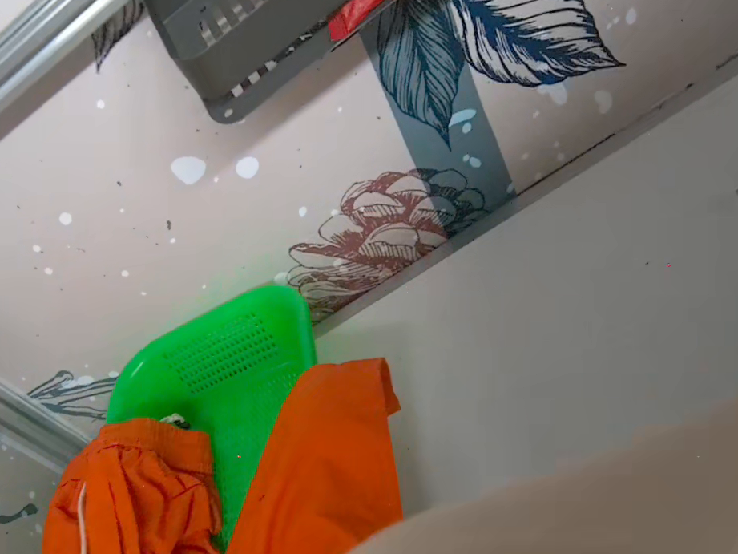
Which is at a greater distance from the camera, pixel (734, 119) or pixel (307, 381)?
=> pixel (734, 119)
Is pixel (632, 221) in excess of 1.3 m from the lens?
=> no
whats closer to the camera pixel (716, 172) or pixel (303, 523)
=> pixel (303, 523)
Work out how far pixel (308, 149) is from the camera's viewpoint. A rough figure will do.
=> 0.58 m
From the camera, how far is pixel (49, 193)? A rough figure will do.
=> 0.48 m
